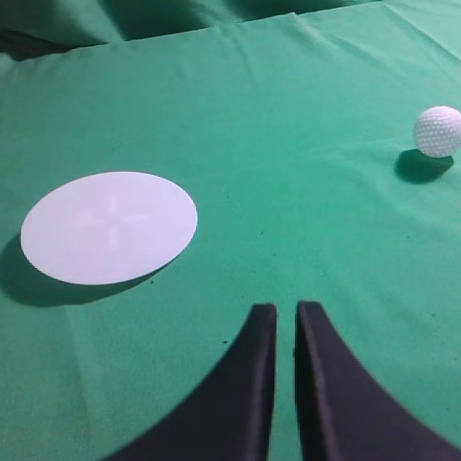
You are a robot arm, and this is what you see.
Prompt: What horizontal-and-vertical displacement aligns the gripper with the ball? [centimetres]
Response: right: 11.6 centimetres, up: 0.3 centimetres

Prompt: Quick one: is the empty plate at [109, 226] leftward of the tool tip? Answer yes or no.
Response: yes

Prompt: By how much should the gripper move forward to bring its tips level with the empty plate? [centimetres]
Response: around 21.3 centimetres

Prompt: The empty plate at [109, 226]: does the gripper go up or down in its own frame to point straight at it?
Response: down

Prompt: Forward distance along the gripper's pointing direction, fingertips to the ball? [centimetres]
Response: around 25.4 centimetres

